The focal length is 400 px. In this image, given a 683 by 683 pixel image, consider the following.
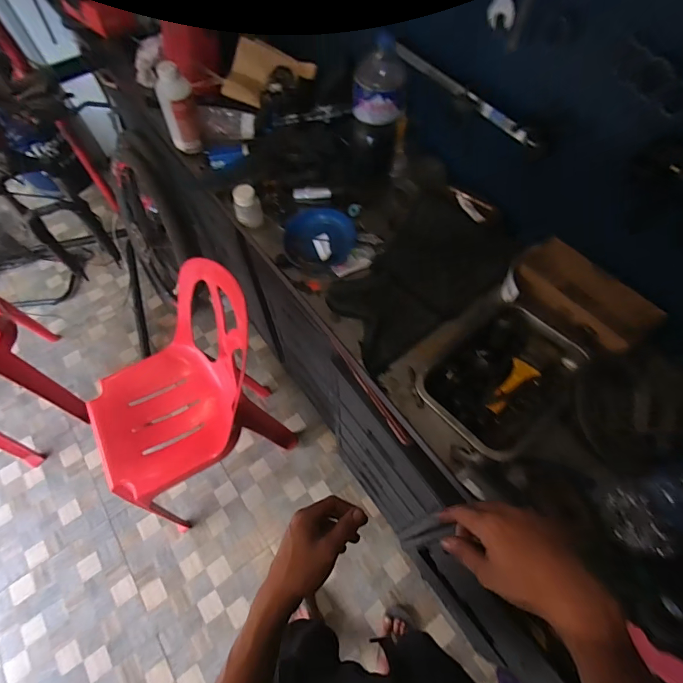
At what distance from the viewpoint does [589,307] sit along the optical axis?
0.64 meters

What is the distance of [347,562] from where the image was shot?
4.210 feet

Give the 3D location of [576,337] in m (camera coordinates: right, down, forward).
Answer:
(0.384, -0.007, 0.655)

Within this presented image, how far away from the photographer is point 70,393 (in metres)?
1.51

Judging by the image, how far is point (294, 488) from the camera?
4.679 feet

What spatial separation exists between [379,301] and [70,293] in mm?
1723

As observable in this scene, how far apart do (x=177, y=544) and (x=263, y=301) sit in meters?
0.86

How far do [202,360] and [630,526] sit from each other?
1017 millimetres

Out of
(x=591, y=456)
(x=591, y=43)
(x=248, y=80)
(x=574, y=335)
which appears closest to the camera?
(x=591, y=43)

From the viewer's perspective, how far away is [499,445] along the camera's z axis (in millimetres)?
600

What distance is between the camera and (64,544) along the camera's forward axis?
132.9cm

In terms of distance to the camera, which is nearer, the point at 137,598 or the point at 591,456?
the point at 591,456

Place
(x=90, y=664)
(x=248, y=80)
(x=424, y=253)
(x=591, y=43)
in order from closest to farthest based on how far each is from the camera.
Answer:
(x=591, y=43) < (x=424, y=253) < (x=248, y=80) < (x=90, y=664)

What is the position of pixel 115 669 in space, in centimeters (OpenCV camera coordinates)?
(-65.7, 95.6, 116.4)

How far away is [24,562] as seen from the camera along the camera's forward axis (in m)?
1.30

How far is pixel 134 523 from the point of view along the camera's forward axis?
53.57 inches

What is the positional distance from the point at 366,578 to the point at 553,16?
1.40m

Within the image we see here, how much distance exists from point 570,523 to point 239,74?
3.798ft

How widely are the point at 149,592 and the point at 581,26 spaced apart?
66.08 inches

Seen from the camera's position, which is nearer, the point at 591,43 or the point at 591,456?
the point at 591,43

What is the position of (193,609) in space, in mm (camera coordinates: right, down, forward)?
(-457, 829, 1239)

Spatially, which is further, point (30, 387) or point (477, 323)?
point (30, 387)

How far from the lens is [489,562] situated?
0.38 meters
